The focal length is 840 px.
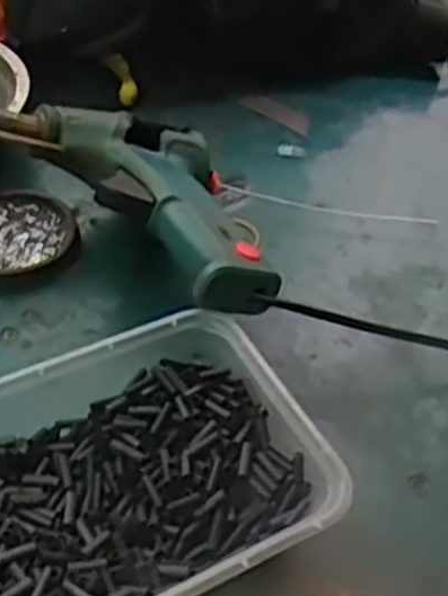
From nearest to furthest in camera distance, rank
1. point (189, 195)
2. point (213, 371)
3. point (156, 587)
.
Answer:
point (156, 587) → point (213, 371) → point (189, 195)

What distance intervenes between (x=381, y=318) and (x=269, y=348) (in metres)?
0.064

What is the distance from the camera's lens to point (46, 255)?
43.1cm

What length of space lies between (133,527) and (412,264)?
0.215m

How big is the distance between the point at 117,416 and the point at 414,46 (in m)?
0.341

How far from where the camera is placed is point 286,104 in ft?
1.734

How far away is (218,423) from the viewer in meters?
0.346

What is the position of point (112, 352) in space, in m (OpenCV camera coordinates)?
(-0.047, 0.023, 0.352)

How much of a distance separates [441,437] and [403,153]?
0.700ft

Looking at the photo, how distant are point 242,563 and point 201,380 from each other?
0.089 meters

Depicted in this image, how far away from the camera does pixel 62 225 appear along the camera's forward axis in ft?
1.454

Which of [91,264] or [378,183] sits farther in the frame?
[378,183]

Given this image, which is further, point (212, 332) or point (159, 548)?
point (212, 332)

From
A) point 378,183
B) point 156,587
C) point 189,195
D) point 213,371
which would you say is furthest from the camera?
point 378,183

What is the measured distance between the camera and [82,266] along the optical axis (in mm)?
435

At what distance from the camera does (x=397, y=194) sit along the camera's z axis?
48.9 cm

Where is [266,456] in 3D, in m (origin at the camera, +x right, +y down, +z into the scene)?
(0.017, 0.063, 0.335)

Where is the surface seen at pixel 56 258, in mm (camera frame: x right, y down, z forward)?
(-86, -20, 433)

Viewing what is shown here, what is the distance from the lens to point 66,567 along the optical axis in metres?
0.304

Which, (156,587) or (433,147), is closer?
(156,587)

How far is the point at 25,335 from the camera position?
1.304 ft

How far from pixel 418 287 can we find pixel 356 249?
4.1cm

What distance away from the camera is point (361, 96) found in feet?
1.763
